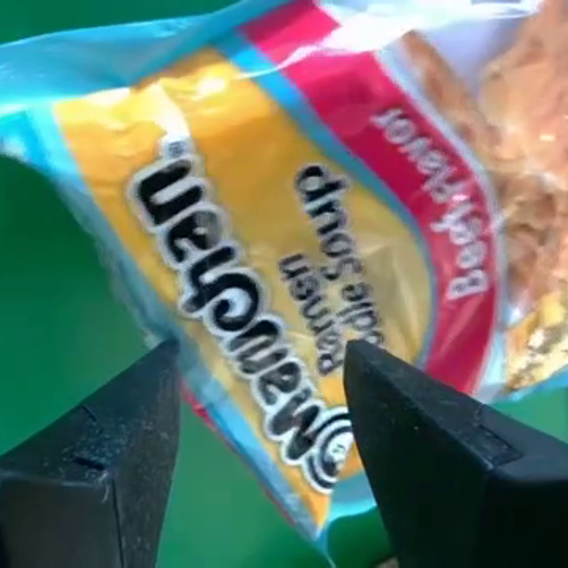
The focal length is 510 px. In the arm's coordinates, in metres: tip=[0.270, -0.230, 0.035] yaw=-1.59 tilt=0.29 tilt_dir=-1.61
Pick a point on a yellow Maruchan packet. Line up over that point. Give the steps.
Yellow Maruchan packet: at (358, 270)
Spot straight below the gripper: (265, 359)
Offset right in the image: about 0.019 m
Offset up in the image: about 0.020 m
Image right, in the arm's axes = (cos(yaw), sin(yaw)) = (cos(-1.59), sin(-1.59)) = (-0.019, -1.000)
Image up, in the arm's axes = (-sin(yaw), cos(yaw)) = (1.000, -0.019)
Move = offset right * image right + offset up * image up = 0.019 * (-0.019, -1.000) + 0.020 * (1.000, -0.019) = (0.020, -0.019) m
Target = tip + move = (0.270, -0.230) + (0.020, -0.019) = (0.290, -0.249) m
Length of the move = sqrt(0.020^2 + (-0.019)^2) = 0.028 m
Lined up before the move (within 0.02 m)? 0.028 >= 0.02, so no
